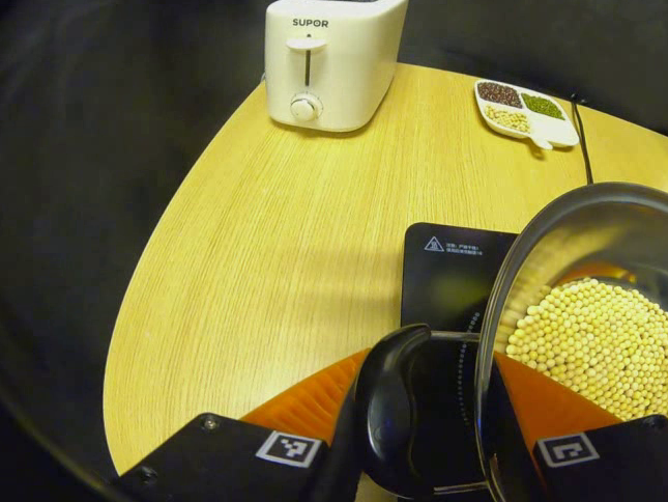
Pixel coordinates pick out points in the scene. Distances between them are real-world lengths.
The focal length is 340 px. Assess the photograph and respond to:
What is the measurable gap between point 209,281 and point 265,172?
137 mm

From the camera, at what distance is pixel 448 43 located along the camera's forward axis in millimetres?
441

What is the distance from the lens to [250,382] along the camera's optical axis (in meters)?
0.220

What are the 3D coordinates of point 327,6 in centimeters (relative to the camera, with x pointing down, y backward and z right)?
(-24.5, -22.7, -2.7)

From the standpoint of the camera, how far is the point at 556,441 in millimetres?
55

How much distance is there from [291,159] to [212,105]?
0.228 meters

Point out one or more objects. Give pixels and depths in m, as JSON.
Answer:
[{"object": "counter", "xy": [265, 233], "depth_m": 0.288}, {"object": "cooktop", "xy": [452, 274], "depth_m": 0.210}]

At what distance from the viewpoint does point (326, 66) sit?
275 mm

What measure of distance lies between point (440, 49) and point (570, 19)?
0.242 meters

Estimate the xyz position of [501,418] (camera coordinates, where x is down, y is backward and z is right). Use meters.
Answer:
(0.061, -0.082, 0.047)

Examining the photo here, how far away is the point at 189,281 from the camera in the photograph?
0.265 m

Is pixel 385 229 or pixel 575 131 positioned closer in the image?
pixel 385 229

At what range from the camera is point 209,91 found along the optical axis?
423 millimetres

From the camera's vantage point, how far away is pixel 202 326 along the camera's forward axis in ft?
0.799

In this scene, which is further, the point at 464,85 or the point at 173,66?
the point at 464,85

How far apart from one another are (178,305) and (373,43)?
0.312 metres

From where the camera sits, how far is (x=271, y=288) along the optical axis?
0.854 feet
